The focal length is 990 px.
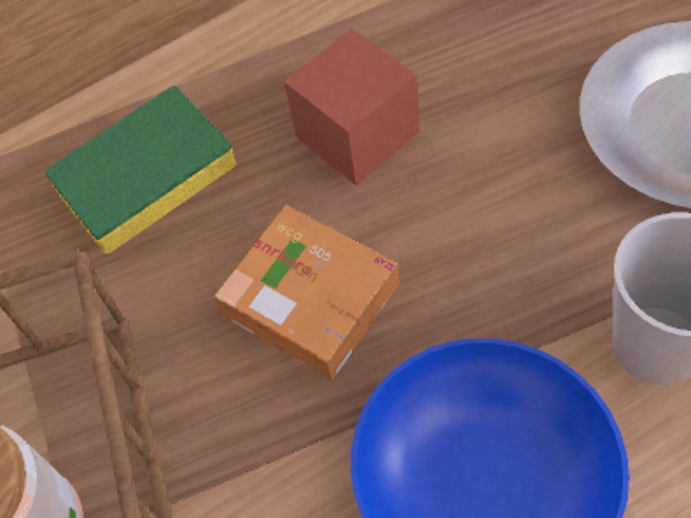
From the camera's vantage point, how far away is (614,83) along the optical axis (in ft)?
2.17

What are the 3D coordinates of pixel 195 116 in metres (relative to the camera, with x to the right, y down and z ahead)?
(-0.102, -0.097, 0.664)

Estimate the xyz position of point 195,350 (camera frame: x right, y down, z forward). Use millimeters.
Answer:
(-93, 57, 606)

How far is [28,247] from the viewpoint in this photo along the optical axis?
654 mm

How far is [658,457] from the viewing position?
21.69 inches

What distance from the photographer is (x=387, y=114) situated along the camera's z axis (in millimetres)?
625

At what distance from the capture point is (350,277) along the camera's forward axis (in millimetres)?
590

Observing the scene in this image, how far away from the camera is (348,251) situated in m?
0.60

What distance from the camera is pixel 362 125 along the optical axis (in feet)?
2.00

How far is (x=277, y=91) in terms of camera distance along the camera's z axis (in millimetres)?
701

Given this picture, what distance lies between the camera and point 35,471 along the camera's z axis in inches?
19.30

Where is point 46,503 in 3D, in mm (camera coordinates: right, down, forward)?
(-153, 125, 499)
